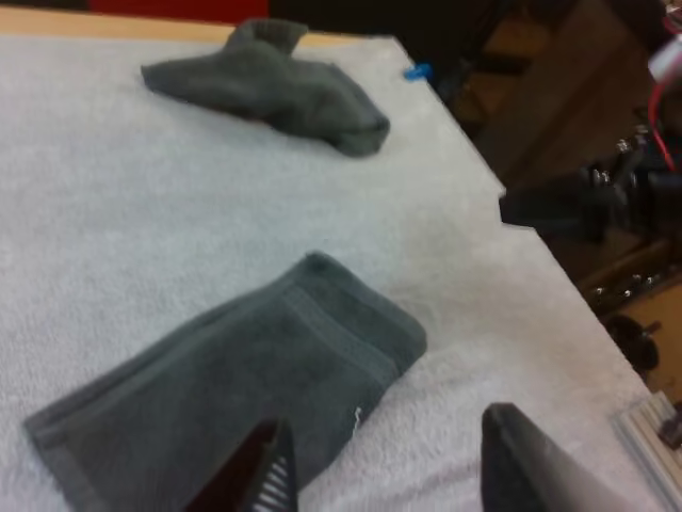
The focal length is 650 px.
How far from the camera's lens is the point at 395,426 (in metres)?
0.46

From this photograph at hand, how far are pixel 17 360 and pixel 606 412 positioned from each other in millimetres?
464

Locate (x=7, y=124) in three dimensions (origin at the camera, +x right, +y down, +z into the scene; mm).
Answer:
(-246, -102, 465)

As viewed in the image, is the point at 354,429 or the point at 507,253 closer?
the point at 354,429

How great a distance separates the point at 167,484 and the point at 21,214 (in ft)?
0.68

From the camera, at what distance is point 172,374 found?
391 mm

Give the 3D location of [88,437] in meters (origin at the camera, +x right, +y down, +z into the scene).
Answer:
(-0.140, 0.090, 0.346)

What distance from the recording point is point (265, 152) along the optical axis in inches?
22.29

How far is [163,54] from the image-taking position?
0.58 metres

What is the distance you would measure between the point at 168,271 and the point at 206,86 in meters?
0.18

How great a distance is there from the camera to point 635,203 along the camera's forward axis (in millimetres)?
369

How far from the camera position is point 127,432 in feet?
1.17

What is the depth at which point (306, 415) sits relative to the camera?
16.35 inches

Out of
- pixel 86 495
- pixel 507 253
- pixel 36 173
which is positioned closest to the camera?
pixel 86 495

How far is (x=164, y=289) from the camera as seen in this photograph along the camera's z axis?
0.44 m

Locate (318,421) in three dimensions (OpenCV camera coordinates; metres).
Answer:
(-0.023, 0.099, 0.417)

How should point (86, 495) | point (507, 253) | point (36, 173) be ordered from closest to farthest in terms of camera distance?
point (86, 495) → point (36, 173) → point (507, 253)

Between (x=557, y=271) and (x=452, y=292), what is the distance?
0.489 feet

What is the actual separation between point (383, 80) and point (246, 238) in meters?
0.30

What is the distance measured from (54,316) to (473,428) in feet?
0.99

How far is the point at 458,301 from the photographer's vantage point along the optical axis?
0.57 m

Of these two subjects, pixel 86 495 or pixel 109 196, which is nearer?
pixel 86 495
